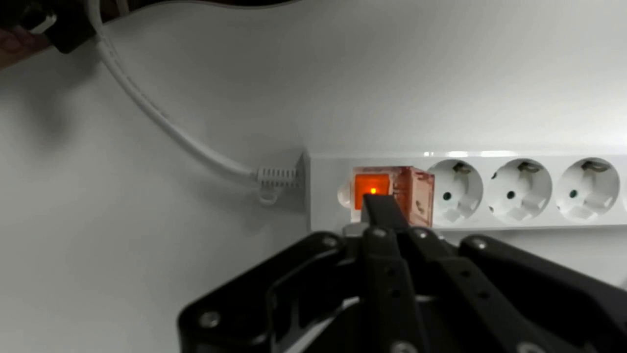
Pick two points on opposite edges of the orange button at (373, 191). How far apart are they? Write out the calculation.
Actual size ≈ 2.1 cm
Edges: (354, 191), (388, 191)
Size in the image = 388 − 354 = 34 px
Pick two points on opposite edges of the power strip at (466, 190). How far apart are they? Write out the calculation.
Actual size ≈ 4.8 cm
Edges: (466, 152), (467, 230)
Size in the image = √((467 − 466)² + (230 − 152)²) = 78 px
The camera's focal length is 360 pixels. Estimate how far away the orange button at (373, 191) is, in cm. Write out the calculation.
Depth = focal length × actual size / size in the image = 360 × 2.1 / 34 = 22.2 cm
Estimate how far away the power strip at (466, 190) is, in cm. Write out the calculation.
Depth = focal length × actual size / size in the image = 360 × 4.8 / 78 = 22.2 cm
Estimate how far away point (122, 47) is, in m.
0.224
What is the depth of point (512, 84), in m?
0.245
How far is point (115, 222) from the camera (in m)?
0.246
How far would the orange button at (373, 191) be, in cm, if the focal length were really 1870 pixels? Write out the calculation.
Depth = focal length × actual size / size in the image = 1870 × 2.1 / 34 = 115.5 cm
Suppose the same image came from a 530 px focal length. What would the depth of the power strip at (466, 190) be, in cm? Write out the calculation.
Depth = focal length × actual size / size in the image = 530 × 4.8 / 78 = 32.6 cm
